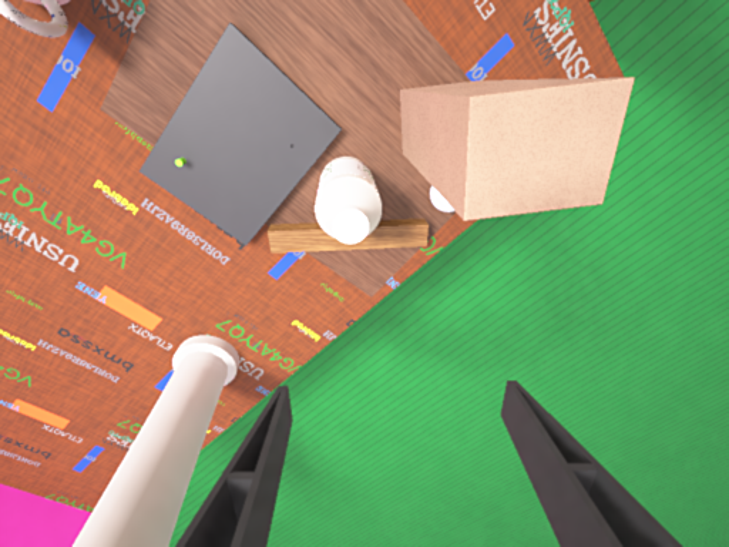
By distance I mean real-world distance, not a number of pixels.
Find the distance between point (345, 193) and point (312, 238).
Roughly 125 mm
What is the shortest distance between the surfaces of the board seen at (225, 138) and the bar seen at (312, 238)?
Roughly 7 mm
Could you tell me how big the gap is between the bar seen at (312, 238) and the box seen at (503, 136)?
Roughly 79 mm
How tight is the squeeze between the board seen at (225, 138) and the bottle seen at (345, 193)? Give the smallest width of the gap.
Roughly 13 mm
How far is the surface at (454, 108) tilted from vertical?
Roughly 0°
